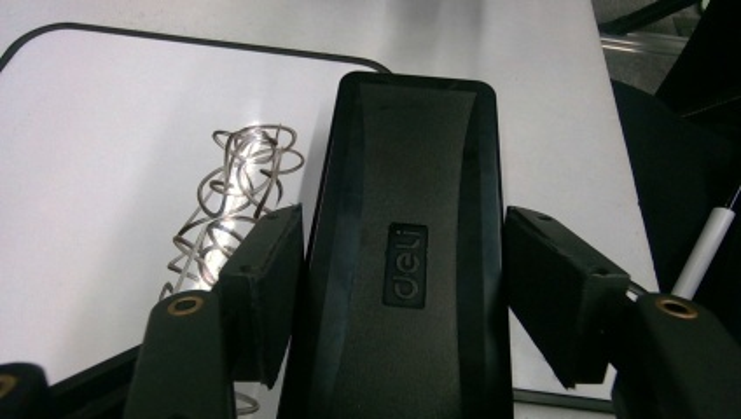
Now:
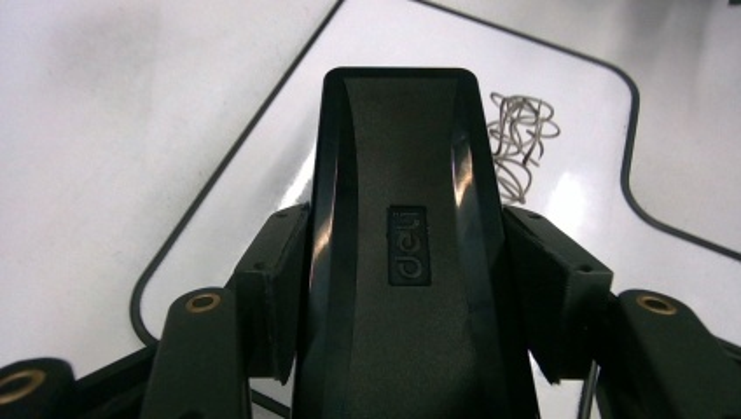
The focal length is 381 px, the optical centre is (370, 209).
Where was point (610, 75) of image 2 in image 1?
hidden
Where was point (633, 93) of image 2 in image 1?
hidden
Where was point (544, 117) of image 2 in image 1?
[283, 147]
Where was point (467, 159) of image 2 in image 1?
moved
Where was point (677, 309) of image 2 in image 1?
on the gripper
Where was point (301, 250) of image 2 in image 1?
on the gripper
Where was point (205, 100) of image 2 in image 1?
out of view
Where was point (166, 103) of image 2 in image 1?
out of view
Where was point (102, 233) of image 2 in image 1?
out of view
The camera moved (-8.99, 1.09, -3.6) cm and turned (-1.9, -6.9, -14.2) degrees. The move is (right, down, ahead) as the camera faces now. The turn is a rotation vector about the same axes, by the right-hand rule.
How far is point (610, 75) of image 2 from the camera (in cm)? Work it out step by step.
Match in image 1: hidden, so can't triangulate
Estimated depth: about 19.2 cm
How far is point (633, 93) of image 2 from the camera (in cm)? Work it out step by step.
Match in image 1: hidden, so can't triangulate
Estimated depth: about 18.8 cm
